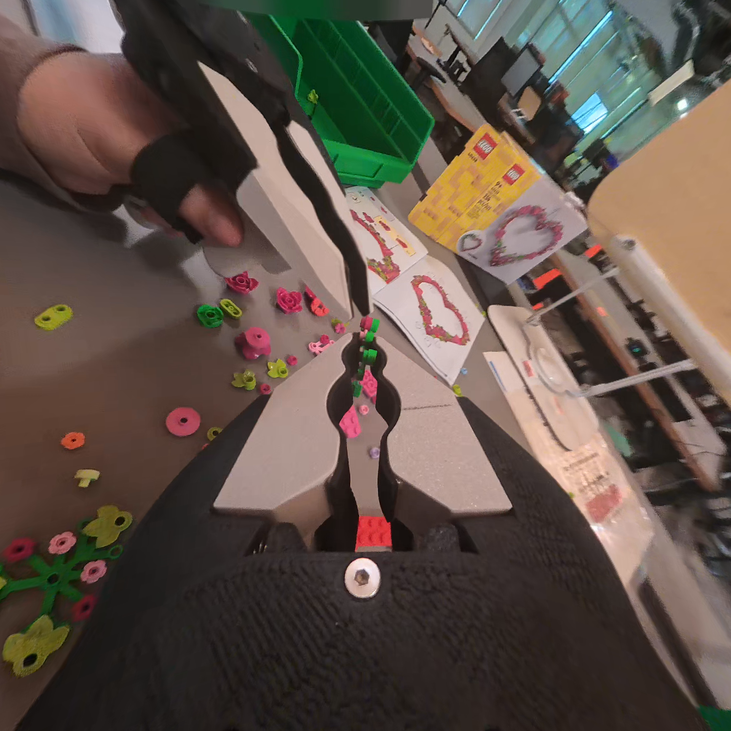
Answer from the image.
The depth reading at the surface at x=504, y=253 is 19.5 in.
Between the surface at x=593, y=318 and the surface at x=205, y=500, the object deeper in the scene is the surface at x=593, y=318.
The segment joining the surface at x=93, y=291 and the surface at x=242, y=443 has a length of 6.4 in.
